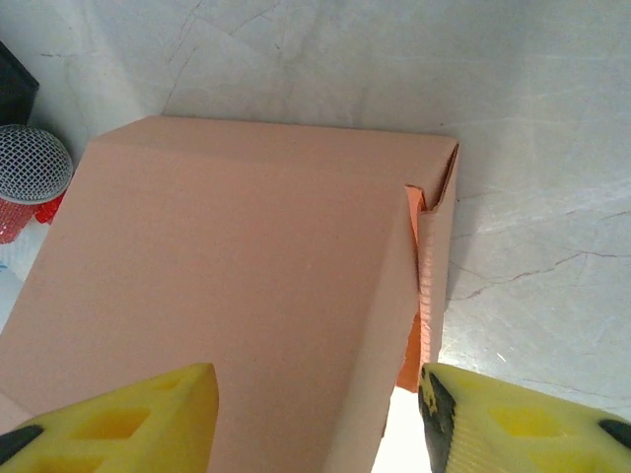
(1) What advance is still needed to bring the fingertips level with the box at pixel (252, 248)?
Solution: 3.7 centimetres
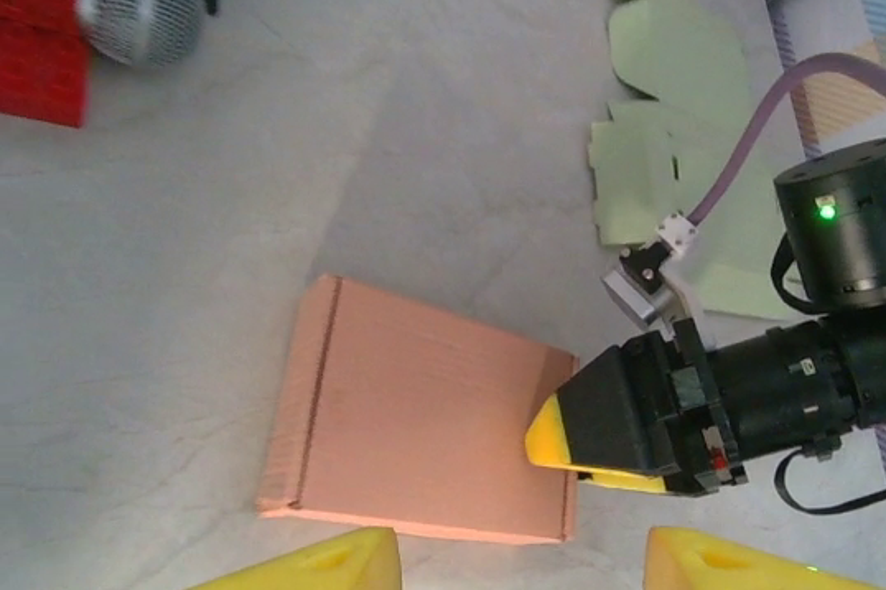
(2) What advance is still needed to bring the fingertips level with the red block at pixel (41, 61)?
Solution: 20.8 centimetres
